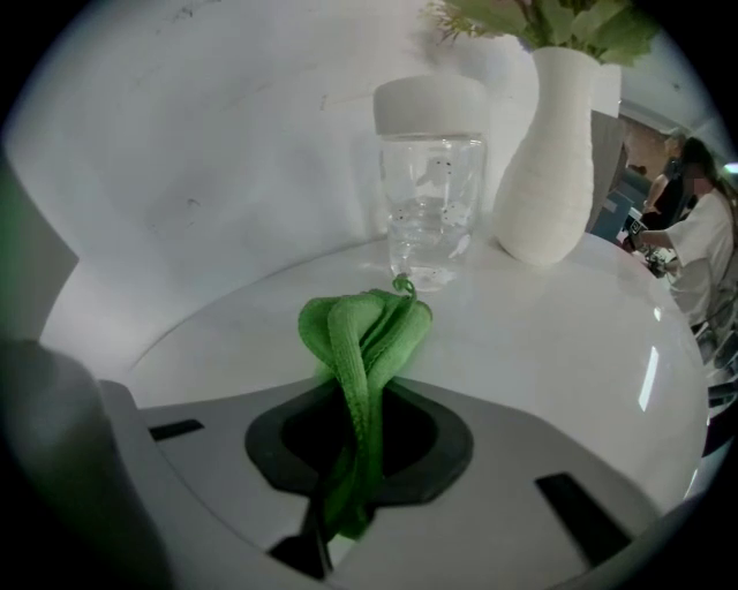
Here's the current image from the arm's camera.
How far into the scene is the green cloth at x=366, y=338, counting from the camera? 10.0 cm
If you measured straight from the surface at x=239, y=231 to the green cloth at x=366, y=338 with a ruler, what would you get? 18.4 cm
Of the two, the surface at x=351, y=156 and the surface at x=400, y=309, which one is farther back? the surface at x=351, y=156
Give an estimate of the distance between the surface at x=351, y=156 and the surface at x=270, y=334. 20.4 cm
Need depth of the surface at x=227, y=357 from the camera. 14.7 cm
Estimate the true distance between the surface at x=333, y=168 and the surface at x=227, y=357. 22.9 cm
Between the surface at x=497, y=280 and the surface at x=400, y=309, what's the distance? 11.5 cm
